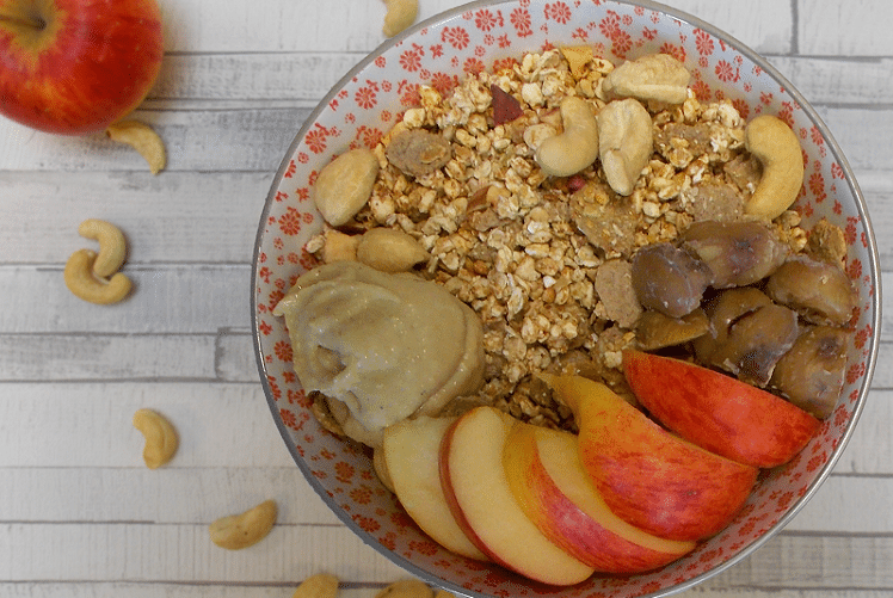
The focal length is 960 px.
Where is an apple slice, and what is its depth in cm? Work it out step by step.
Position in the image: (652, 466)
Endpoints: (540, 375), (728, 521)
Span in pixels = √((728 - 540)² + (521 - 375)²) = 238 px
Real span ≈ 5.7 cm
Depth = focal length · real span / span in pixels = 960 · 5.7 / 238 = 23.0 cm
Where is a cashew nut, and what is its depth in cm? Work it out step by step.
Position in the image: (774, 166)
Endpoints: (771, 116), (776, 216)
Span in pixels = √((776 - 771)² + (216 - 116)²) = 100 px
Real span ≈ 2.6 cm
Depth = focal length · real span / span in pixels = 960 · 2.6 / 100 = 25.0 cm
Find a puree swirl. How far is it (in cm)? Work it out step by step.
Position in the image: (381, 345)
Endpoints: (276, 307), (481, 381)
Span in pixels = √((481 - 276)² + (381 - 307)²) = 218 px
Real span ≈ 5.6 cm
Depth = focal length · real span / span in pixels = 960 · 5.6 / 218 = 24.7 cm
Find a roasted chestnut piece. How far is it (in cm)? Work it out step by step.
Position in the image: (736, 251)
Endpoints: (683, 241), (784, 259)
Span in pixels = √((784 - 683)² + (259 - 241)²) = 103 px
Real span ≈ 2.6 cm
Depth = focal length · real span / span in pixels = 960 · 2.6 / 103 = 24.2 cm
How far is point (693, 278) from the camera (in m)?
0.24
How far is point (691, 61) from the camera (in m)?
0.25
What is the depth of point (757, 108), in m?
0.25
